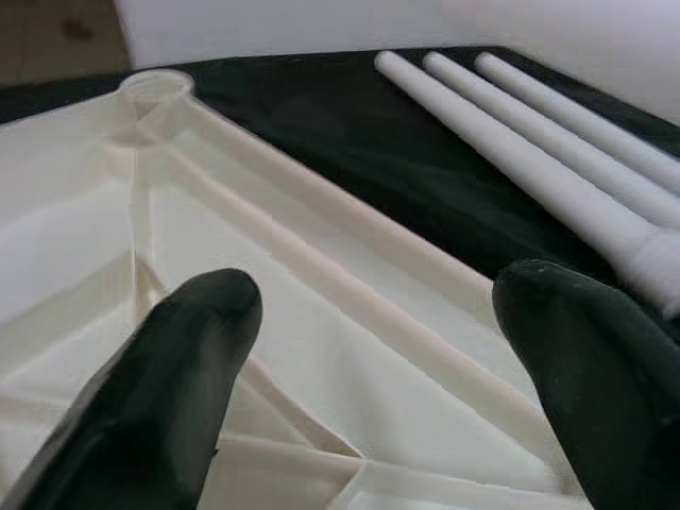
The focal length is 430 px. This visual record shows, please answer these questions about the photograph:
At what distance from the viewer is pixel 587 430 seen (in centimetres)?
7.0

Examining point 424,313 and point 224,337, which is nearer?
point 224,337

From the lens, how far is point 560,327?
76 millimetres

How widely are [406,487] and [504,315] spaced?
4.08 inches

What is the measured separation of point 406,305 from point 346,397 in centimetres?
5.5

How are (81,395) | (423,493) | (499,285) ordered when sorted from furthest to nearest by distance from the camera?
(423,493)
(499,285)
(81,395)

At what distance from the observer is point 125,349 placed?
0.066 metres

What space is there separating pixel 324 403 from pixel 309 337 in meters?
0.034

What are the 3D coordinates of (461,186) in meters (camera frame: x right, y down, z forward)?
(0.086, -0.048, 0.324)

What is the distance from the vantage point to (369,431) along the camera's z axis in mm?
178

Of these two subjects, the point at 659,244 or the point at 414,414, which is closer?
the point at 414,414

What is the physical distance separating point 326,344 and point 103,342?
3.94 inches

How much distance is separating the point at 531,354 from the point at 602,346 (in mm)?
20

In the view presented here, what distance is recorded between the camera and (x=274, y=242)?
24.8cm

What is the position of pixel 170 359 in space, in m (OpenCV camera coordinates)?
(-0.026, 0.016, 0.065)

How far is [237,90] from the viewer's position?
404 millimetres

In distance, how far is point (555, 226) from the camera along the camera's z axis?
0.297 m

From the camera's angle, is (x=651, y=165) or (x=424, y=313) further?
(x=651, y=165)

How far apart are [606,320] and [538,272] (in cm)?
1.8

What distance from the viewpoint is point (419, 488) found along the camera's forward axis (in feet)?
0.533

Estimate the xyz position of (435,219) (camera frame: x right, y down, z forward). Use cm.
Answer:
(6.0, -2.2, 29.2)

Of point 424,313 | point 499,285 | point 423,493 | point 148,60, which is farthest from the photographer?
point 148,60

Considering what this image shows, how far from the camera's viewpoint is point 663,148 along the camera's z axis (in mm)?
397
